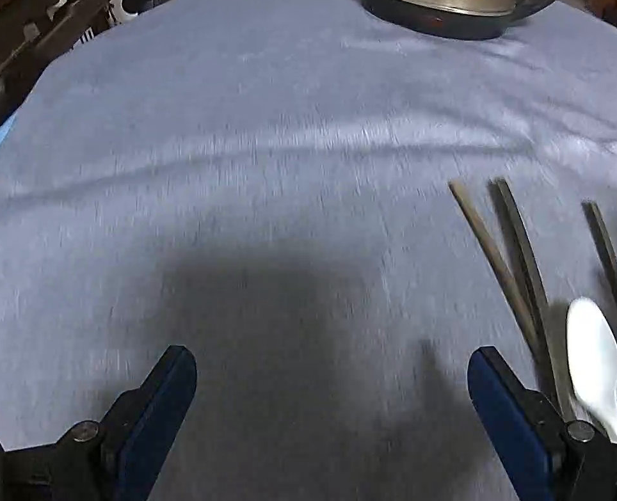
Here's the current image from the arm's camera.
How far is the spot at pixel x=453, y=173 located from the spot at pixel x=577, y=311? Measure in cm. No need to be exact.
The distance from the spot at pixel x=453, y=173 to the spot at pixel x=577, y=311 is 10cm.
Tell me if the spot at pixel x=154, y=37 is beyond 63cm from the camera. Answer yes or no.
no
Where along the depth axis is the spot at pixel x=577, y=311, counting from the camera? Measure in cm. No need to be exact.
The depth of the spot at pixel x=577, y=311 is 14cm.
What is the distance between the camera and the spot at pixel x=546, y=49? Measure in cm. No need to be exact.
From where the picture was taken, the spot at pixel x=546, y=49 is about 29cm away.
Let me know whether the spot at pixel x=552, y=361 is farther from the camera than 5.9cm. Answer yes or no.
yes
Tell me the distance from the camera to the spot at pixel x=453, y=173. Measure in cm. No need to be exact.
Relative to the camera, the spot at pixel x=453, y=173 sits at a depth of 20cm.
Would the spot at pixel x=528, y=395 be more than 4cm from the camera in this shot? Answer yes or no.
yes
